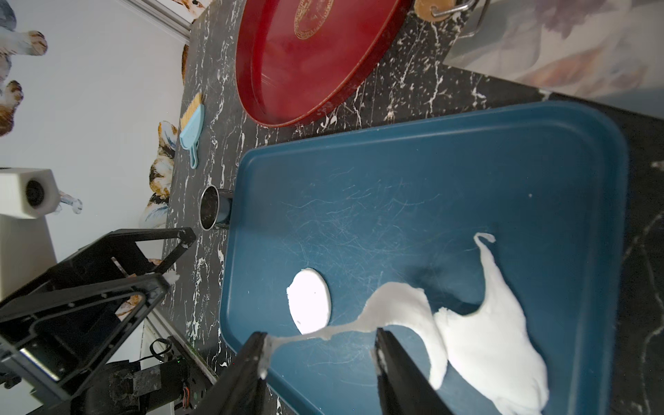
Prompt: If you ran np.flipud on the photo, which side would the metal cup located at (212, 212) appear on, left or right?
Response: left

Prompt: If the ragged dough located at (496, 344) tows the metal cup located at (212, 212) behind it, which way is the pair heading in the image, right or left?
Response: right

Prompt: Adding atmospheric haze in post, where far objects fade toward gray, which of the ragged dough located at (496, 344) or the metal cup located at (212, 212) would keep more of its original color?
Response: the ragged dough

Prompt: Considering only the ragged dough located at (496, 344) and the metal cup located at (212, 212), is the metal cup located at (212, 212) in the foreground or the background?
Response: the background

